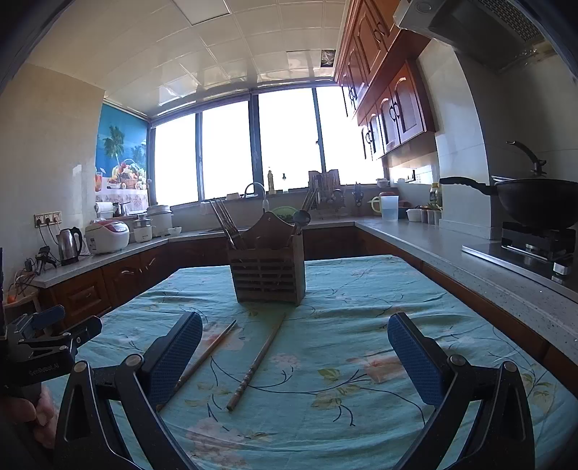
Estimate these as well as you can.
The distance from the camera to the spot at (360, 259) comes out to 64 cm.
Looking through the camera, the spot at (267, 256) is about 40 cm away.
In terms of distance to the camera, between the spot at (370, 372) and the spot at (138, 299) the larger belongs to the spot at (138, 299).
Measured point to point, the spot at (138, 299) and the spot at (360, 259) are 63 cm apart.
